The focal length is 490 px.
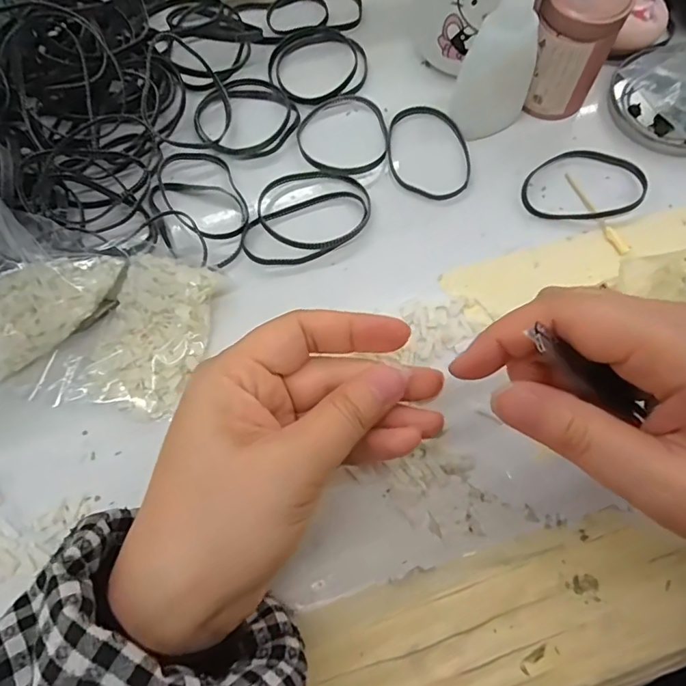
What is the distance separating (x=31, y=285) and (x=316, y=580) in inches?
7.96

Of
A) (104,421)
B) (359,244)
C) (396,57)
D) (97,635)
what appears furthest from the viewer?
(396,57)

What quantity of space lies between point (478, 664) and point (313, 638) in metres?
0.07

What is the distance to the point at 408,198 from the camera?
0.946 ft

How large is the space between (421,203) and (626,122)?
14.0 cm

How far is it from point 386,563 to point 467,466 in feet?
0.19

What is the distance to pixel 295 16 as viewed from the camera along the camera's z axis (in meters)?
0.35

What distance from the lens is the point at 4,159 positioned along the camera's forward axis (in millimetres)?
257

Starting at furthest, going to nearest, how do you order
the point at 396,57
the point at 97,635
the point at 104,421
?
the point at 396,57 → the point at 104,421 → the point at 97,635

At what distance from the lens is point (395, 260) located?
0.906 ft

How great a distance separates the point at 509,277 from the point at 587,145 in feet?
0.35

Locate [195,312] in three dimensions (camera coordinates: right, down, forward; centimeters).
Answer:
(-7.7, -1.6, 25.5)

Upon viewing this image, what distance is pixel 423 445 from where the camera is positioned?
0.773 ft

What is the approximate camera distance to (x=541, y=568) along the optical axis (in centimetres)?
21.7

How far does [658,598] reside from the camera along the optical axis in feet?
0.70

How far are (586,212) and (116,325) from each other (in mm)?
267

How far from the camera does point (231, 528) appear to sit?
0.15 m

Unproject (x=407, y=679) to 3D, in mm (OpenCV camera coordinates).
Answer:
(26, 135, 197)

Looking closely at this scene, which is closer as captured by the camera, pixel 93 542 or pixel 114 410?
pixel 93 542

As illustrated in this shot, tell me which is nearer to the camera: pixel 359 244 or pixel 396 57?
pixel 359 244

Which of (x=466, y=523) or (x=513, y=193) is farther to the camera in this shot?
(x=513, y=193)

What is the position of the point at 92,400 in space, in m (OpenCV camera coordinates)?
(-0.127, 0.029, 0.249)

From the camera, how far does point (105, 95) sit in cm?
30.3
